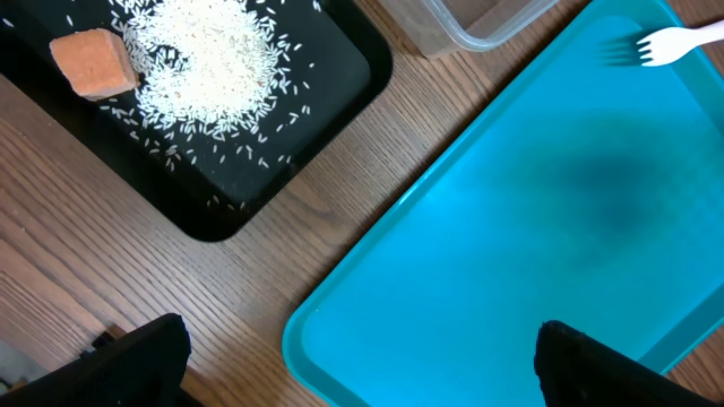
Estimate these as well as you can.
### Would a small pan to the left move the orange cube at <88, 52> closer to the edge of the picture?
[1] yes [2] no
[2]

### In normalised coordinates running from -1 at the left edge to +1 at the right edge, is the orange cube at <88, 52>'s horizontal coordinate negative or positive?
[1] positive [2] negative
[2]

